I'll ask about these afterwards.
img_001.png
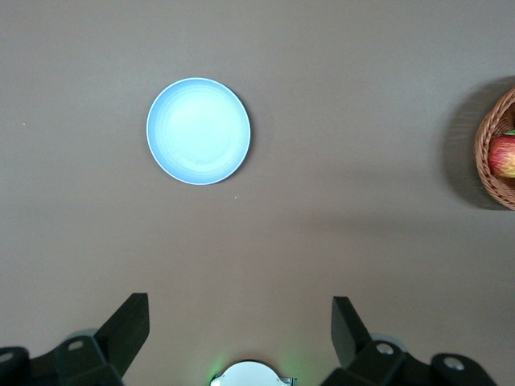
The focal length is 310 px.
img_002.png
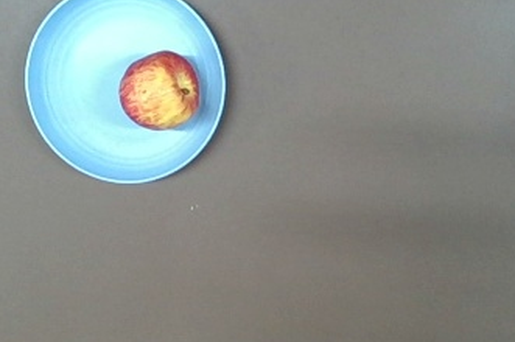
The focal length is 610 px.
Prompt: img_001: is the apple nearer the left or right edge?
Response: right

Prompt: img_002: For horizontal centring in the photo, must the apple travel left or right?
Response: right

